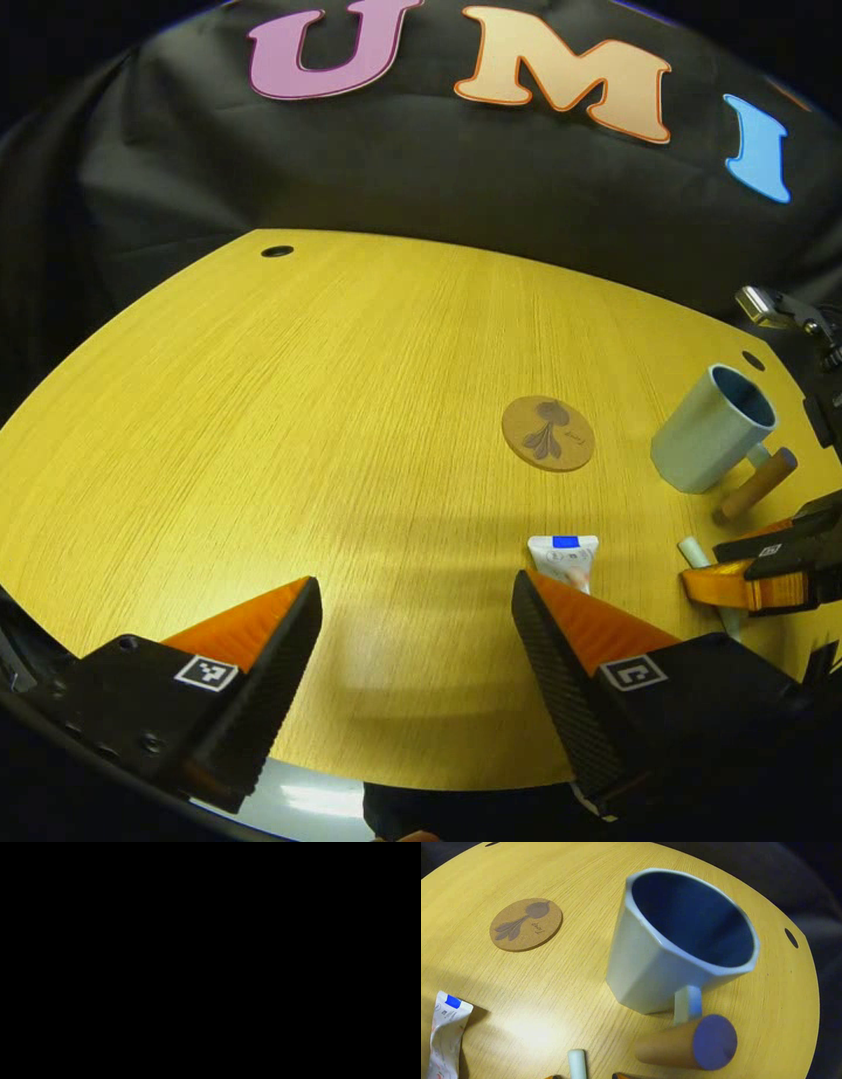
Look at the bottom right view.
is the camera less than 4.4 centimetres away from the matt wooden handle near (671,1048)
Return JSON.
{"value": false}
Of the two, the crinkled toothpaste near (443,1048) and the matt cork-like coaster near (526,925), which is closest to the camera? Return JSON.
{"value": "crinkled toothpaste"}
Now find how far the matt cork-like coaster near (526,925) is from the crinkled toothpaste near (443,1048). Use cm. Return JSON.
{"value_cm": 16.3}
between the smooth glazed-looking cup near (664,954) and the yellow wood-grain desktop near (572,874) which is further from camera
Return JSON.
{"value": "yellow wood-grain desktop"}
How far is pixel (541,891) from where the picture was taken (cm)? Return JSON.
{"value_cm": 20.8}
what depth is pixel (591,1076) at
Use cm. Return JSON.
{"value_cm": 11.7}
